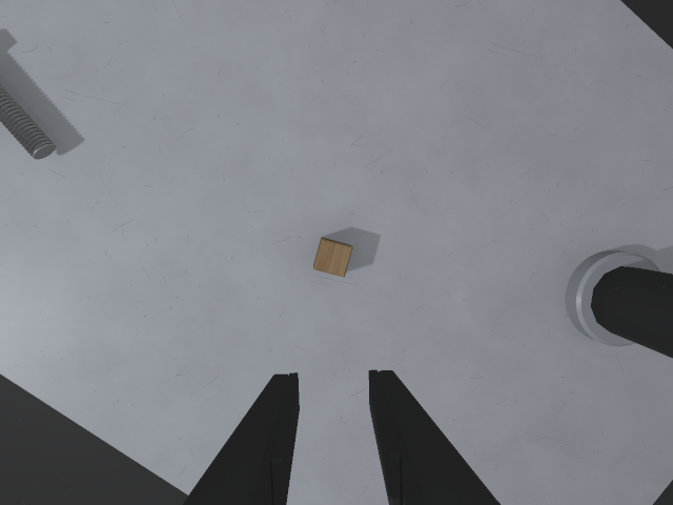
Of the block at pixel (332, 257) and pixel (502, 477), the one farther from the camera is pixel (502, 477).
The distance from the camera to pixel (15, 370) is 39.3 centimetres.
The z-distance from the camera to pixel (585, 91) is 40.7 centimetres.
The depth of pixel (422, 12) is 38.9 centimetres.
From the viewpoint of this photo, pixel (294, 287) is 40.4 centimetres away.
